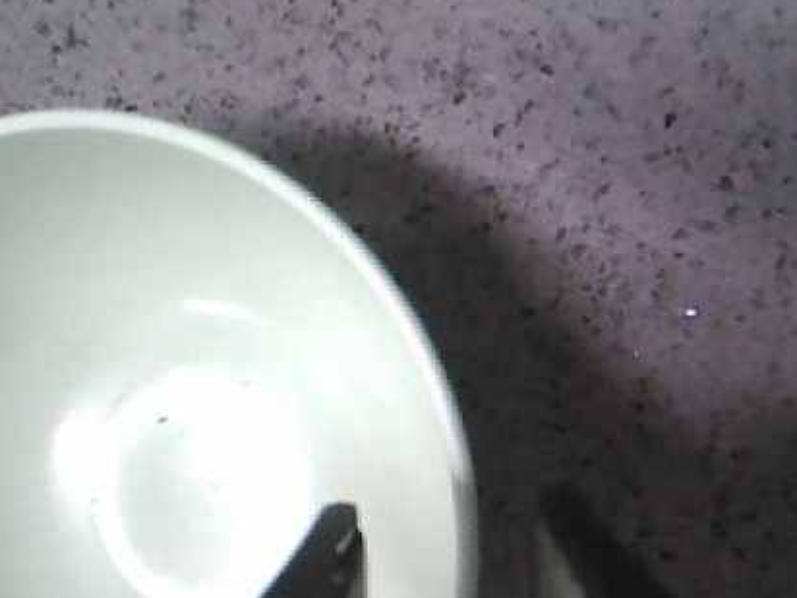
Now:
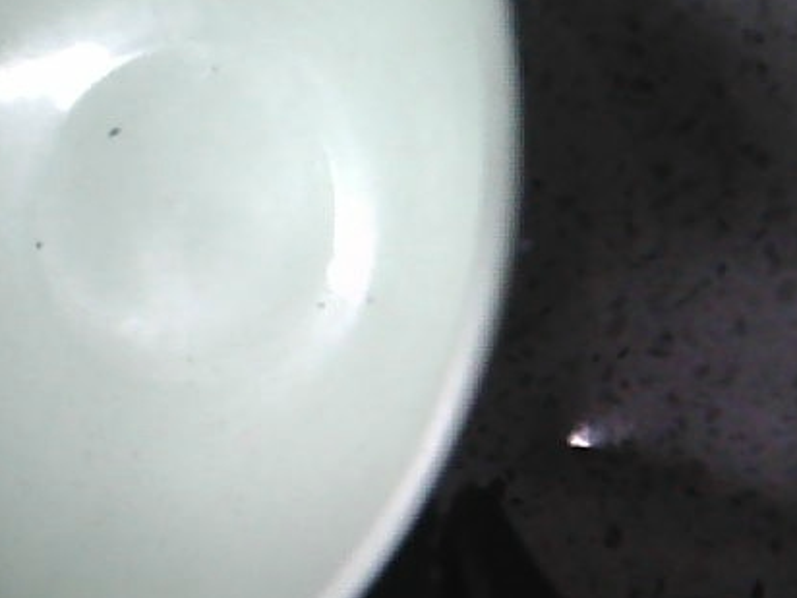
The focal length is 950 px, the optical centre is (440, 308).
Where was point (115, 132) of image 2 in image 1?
[161, 418]
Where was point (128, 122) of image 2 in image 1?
[173, 413]
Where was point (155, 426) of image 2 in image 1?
out of view
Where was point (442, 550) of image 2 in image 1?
on the gripper
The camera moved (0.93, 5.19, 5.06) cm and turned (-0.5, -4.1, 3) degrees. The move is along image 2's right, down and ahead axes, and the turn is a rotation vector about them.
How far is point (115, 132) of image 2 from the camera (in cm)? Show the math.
Same point in image 1: (161, 418)
Lens distortion: small
Corrected for the turn = (161, 418) rotated by (0.5, 4.1, -3) degrees = (239, 420)
Shift in y = 420 − 132 = 288 px
Pixels from centre = 420 − 308 = 112 px
Depth = (focal length × move down − pixels from centre × move ahead) ÷ shift = (950 × 5.19 − 112 × 5.06) ÷ 288 = (4930.5 − 566.72) ÷ 288 = 4363.78 ÷ 288 = 15.2 cm
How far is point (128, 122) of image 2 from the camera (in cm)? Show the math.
Same point in image 1: (173, 413)
Lens distortion: small
Corrected for the turn = (173, 413) rotated by (0.5, 4.1, -3) degrees = (251, 415)
Shift in y = 415 − 122 = 293 px
Pixels from centre = 415 − 308 = 107 px
Depth = (focal length × move down − pixels from centre × move ahead) ÷ shift = (950 × 5.19 − 107 × 5.06) ÷ 293 = (4930.5 − 541.42) ÷ 293 = 4389.08 ÷ 293 = 15.0 cm
